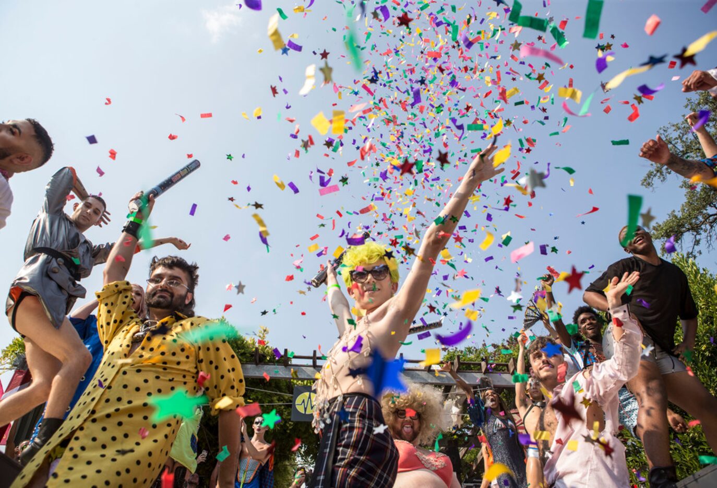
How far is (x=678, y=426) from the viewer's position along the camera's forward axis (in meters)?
3.76

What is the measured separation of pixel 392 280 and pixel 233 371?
3.76ft

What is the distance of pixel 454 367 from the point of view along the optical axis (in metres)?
11.9

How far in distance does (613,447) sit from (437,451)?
1.34 m

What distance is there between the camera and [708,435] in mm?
3107

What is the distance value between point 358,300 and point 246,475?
4.51m

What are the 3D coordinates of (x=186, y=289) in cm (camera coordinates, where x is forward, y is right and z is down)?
(262, -100, 26)

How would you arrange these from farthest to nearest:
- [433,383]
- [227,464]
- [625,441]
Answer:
[433,383], [625,441], [227,464]

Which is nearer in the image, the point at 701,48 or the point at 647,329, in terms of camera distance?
the point at 701,48

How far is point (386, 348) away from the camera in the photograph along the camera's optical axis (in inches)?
80.7

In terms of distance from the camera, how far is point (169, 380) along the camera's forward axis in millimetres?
2043

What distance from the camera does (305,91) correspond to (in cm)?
268

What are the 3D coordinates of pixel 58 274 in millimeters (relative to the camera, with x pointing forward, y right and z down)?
(2932, -1955, 195)

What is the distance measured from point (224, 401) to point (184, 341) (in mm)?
348

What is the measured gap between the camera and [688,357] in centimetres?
346

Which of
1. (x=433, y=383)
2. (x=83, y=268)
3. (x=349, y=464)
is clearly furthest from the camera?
(x=433, y=383)

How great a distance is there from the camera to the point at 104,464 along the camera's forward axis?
1666mm

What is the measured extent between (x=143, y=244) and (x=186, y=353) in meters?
1.08

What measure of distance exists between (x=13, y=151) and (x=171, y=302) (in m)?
1.14

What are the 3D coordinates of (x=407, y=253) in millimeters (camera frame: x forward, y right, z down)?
(3037, 329, 65)

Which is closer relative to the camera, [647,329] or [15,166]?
[15,166]

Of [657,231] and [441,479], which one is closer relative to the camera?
[441,479]

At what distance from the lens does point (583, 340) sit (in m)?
4.74
